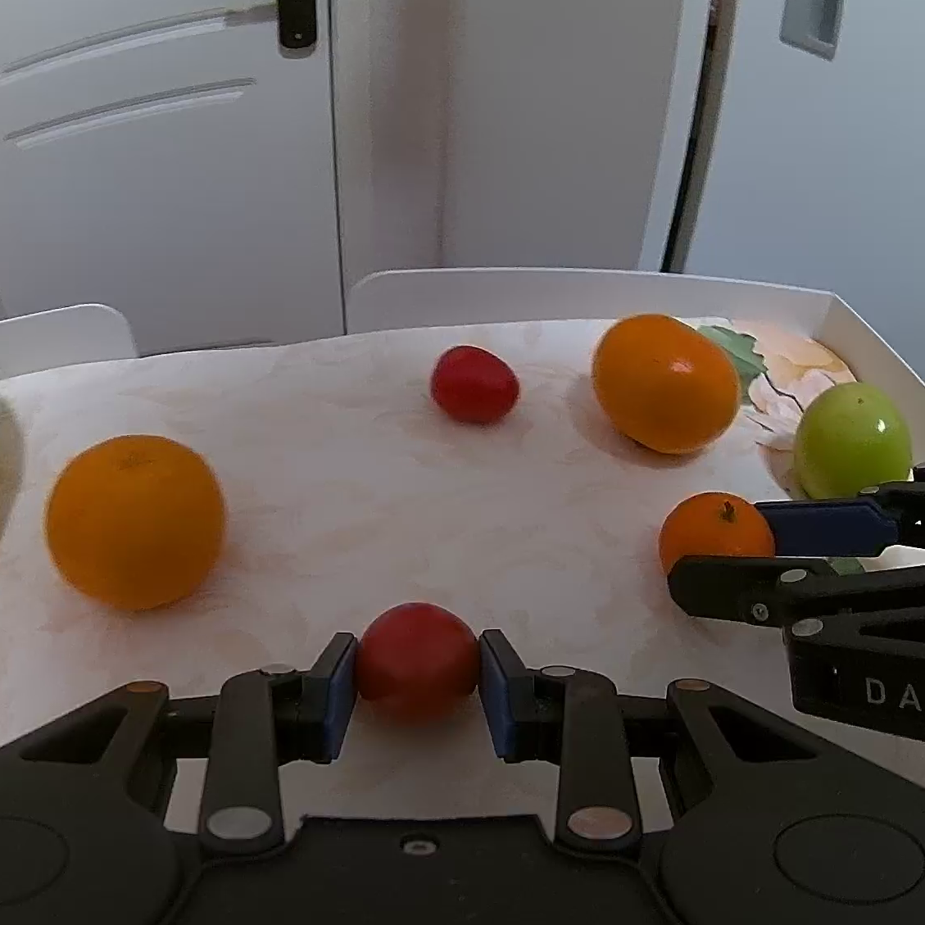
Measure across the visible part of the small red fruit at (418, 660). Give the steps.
Real size ≈ 2.9 cm
Edges: (418, 602), (418, 723)
Size in pixels = 723 - 602 = 121 px
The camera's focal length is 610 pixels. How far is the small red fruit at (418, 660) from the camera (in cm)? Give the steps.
Distance = focal length * real size / size in pixels = 610 * 2.9 / 121 = 14.6 cm
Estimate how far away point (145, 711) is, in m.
0.084
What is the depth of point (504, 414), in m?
0.236
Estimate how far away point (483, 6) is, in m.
0.557
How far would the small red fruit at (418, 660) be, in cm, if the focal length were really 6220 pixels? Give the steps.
Distance = focal length * real size / size in pixels = 6220 * 2.9 / 121 = 149.1 cm
